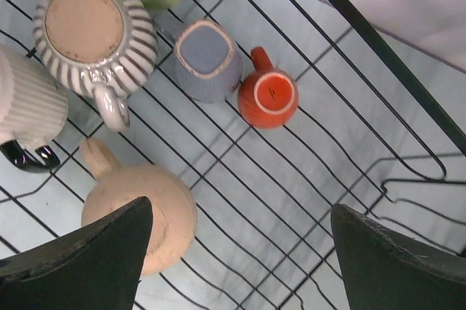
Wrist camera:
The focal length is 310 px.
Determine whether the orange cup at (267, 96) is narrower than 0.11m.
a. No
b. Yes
b
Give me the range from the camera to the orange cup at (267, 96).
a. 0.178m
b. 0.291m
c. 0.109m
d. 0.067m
b
